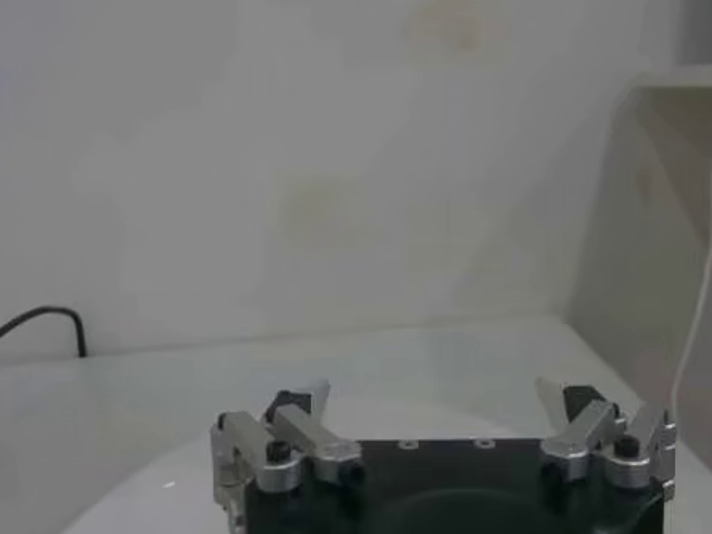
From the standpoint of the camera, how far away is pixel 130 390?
518 mm

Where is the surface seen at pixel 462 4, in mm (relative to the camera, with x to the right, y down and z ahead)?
(105, -258, 509)

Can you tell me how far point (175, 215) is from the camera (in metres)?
0.560

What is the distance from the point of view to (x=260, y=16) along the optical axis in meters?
0.510

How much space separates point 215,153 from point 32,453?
0.303 metres

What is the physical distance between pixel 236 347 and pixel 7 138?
0.297 meters

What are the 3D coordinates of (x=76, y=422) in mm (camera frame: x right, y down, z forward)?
(-239, 134, 477)

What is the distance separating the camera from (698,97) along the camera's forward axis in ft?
1.729

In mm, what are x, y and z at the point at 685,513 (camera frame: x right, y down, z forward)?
(203, 152, 303)

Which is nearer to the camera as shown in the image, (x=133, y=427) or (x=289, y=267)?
(x=133, y=427)

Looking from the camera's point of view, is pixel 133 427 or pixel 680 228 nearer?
pixel 133 427

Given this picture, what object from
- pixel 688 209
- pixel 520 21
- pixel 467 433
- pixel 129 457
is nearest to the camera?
pixel 467 433

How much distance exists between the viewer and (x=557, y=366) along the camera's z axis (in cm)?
48.8

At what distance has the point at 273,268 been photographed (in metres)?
0.579

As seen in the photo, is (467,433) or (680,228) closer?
(467,433)

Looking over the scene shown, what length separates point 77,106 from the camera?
0.530m

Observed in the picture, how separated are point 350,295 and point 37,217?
322 mm

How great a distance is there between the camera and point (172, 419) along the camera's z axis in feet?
1.530

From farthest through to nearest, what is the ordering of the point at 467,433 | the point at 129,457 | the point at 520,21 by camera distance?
1. the point at 520,21
2. the point at 129,457
3. the point at 467,433

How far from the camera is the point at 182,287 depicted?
58.2cm

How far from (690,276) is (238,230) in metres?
0.521

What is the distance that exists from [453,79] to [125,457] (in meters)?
0.447

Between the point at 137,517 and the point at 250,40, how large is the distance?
41.2cm
